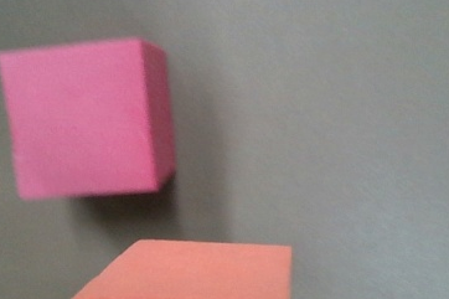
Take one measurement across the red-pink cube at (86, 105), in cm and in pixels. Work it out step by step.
True size ≈ 6.0 cm
Edges: (80, 44), (95, 196)
Size in the image = √((95 − 80)² + (196 − 44)²) = 153 px
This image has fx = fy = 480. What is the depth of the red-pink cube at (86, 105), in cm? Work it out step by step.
Distance = focal length × true size / size in the image = 480 × 6.0 / 153 = 18.8 cm
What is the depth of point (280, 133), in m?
0.248
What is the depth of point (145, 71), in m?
0.189
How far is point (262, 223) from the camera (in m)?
0.258
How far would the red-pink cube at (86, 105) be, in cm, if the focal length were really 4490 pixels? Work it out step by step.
Distance = focal length × true size / size in the image = 4490 × 6.0 / 153 = 176.1 cm
